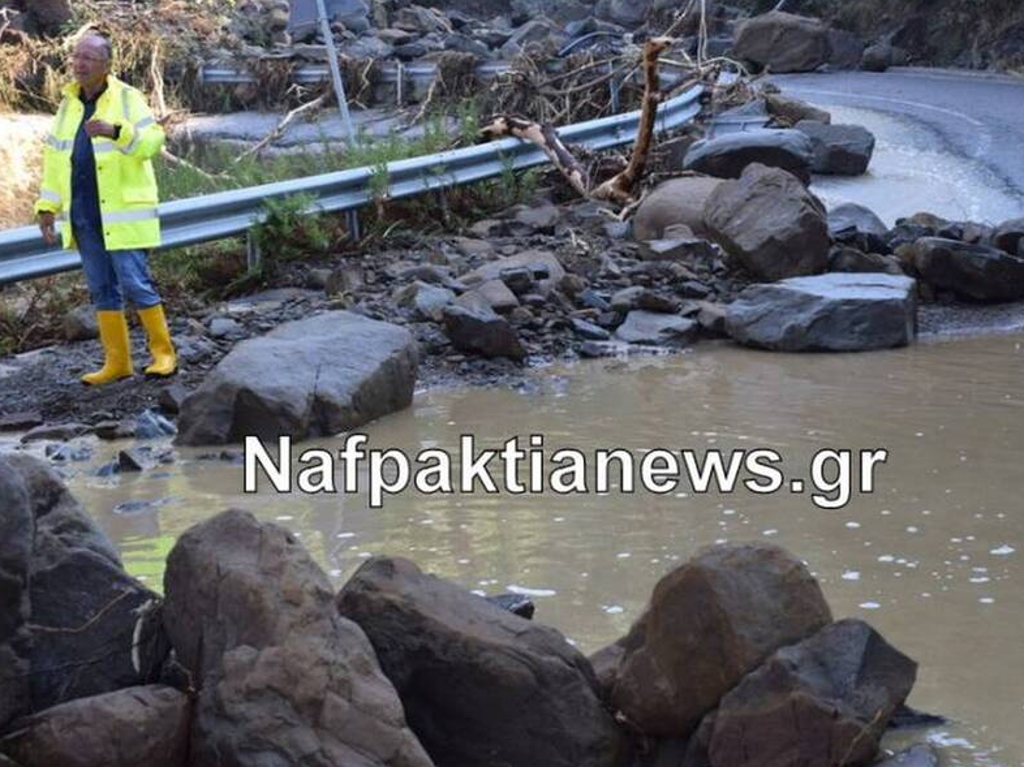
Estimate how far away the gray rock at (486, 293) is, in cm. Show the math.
Endpoints: (470, 285), (519, 305)
True size ≈ 29.8 cm
Size in the image = sqrt((519 - 470)^2 + (305 - 285)^2) = 53 px
Focal length ≈ 1820 px
Distance = focal length * true size / size in the image = 1820 * 29.8 / 53 = 1023.3 cm
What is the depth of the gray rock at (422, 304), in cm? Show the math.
Endpoints: (395, 293), (449, 305)
True size ≈ 31.4 cm
Size in the image = sqrt((449 - 395)^2 + (305 - 293)^2) = 55 px
Distance = focal length * true size / size in the image = 1820 * 31.4 / 55 = 1039.1 cm
